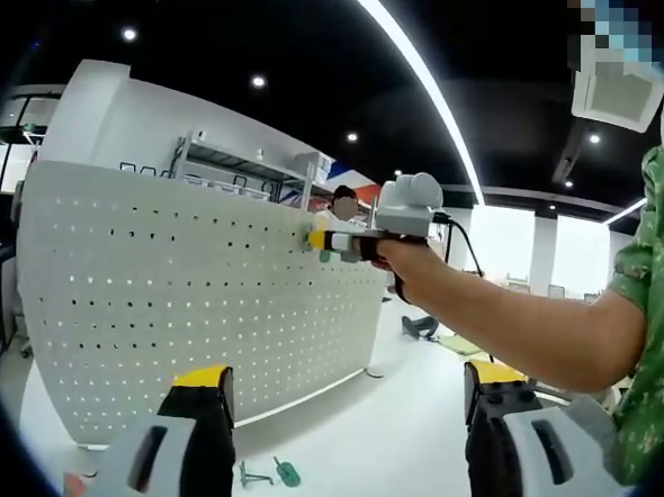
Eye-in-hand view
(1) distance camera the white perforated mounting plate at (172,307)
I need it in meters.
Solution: 0.23
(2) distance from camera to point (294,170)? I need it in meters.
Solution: 3.17
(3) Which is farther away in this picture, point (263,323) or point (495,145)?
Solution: point (495,145)
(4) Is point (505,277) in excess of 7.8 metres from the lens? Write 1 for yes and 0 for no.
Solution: 0
